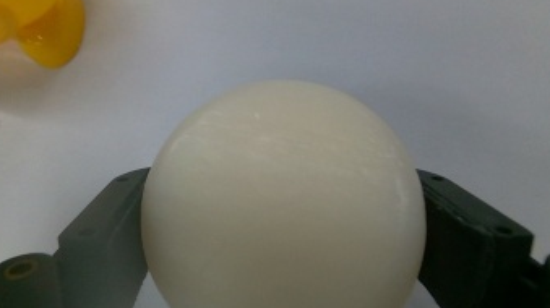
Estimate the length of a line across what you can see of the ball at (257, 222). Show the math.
True size ≈ 6.1 cm
Endpoints: (141, 222), (424, 222)
Size in the image = 424 - 141 = 283 px
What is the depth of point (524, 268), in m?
0.066
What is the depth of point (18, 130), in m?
0.174
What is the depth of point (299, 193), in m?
0.068
